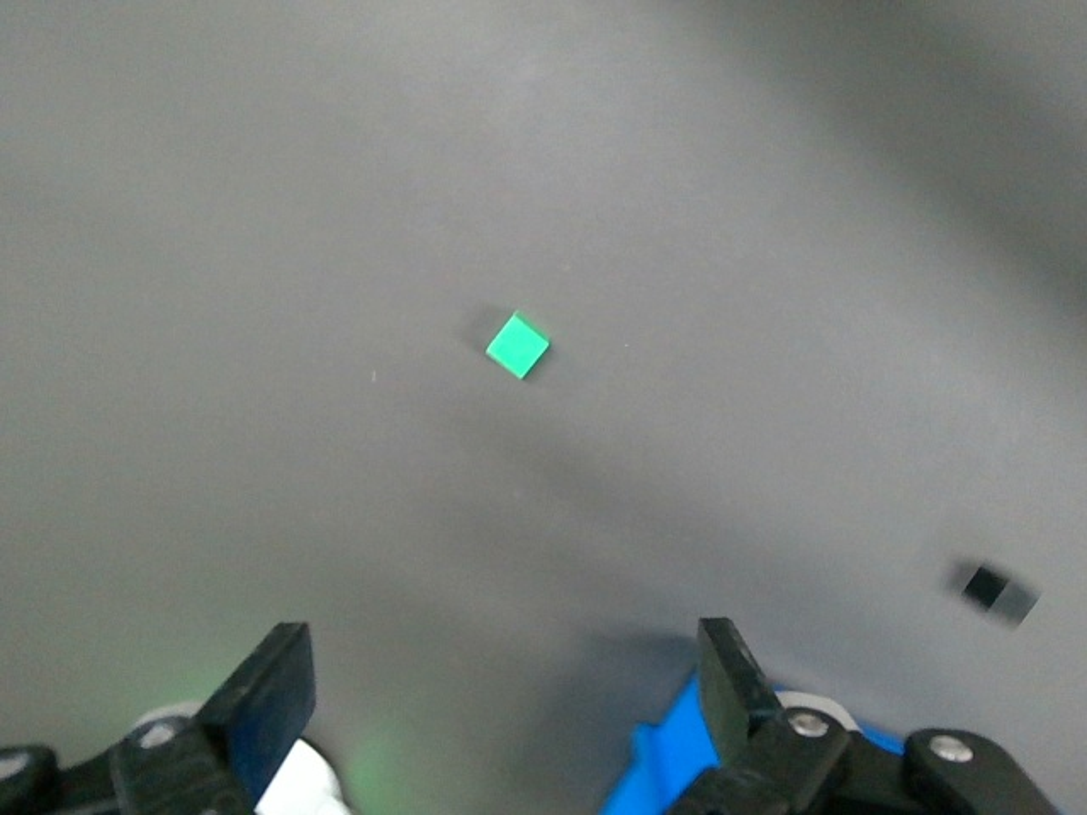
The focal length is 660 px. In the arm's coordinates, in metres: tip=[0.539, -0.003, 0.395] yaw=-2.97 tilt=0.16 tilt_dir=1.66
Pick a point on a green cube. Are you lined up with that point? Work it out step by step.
Green cube: at (518, 347)
Where the gripper would land: (542, 370)
Error right in the picture: about -0.019 m
Error up in the picture: about 0.021 m
Picture right, in the arm's axes = (cos(yaw), sin(yaw)) = (cos(-2.97), sin(-2.97)) = (-0.985, -0.171)
Picture up, in the arm's axes = (-sin(yaw), cos(yaw)) = (0.171, -0.985)
Move = error right * picture right + error up * picture up = -0.019 * (-0.985, -0.171) + 0.021 * (0.171, -0.985) = (0.022, -0.017) m
Target = tip + move = (0.539, -0.003) + (0.022, -0.017) = (0.561, -0.020) m
Length of the move = sqrt(0.022^2 + (-0.017)^2) = 0.028 m
Lined up (within 0.02 m)? 0.028 >= 0.02, so no
